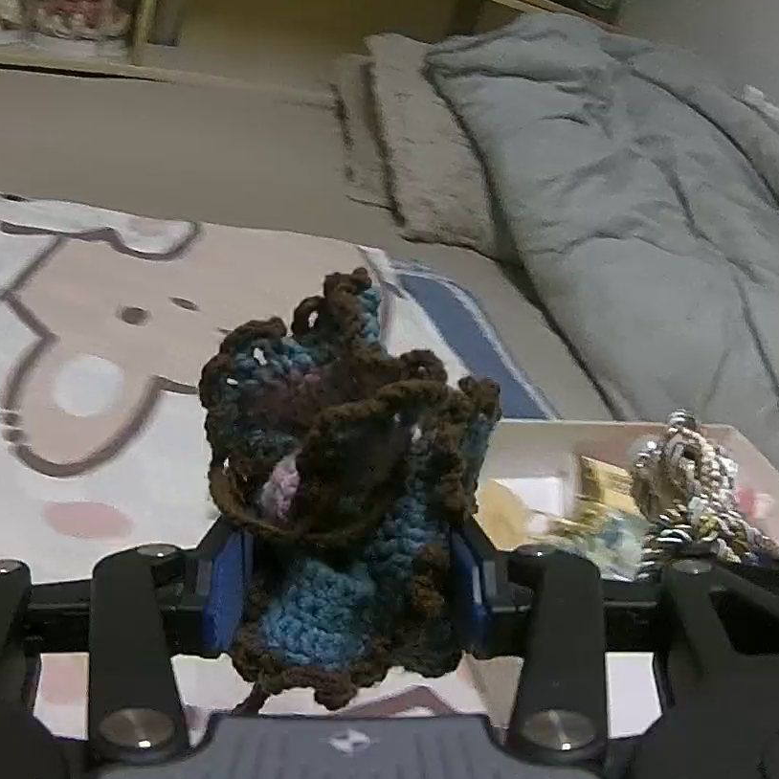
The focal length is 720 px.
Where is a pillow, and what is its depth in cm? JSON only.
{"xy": [436, 184], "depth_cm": 89.0}
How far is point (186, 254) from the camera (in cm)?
62.9
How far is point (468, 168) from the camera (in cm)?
89.7
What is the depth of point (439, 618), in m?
0.12
